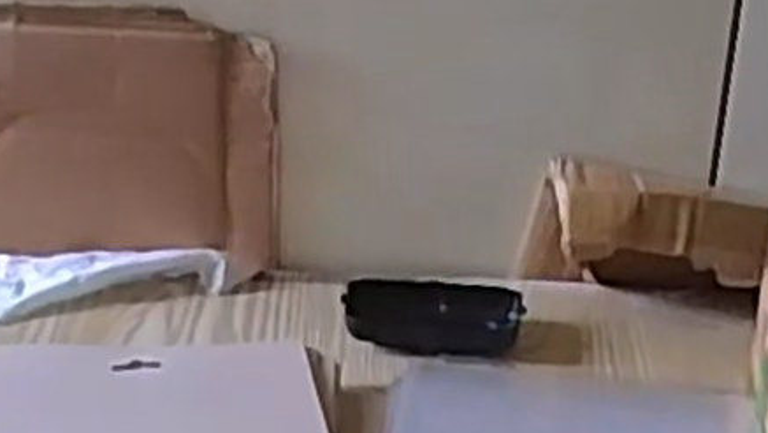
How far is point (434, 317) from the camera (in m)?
0.798
